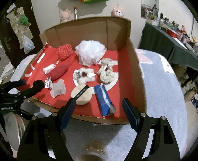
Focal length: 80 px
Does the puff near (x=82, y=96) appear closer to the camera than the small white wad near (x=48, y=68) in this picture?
yes
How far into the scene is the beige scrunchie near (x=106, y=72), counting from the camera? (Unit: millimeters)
190 millimeters
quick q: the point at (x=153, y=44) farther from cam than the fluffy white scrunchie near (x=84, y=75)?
yes
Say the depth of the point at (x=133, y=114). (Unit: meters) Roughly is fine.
0.07 meters
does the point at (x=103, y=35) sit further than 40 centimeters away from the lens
no
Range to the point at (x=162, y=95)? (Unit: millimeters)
162 millimeters
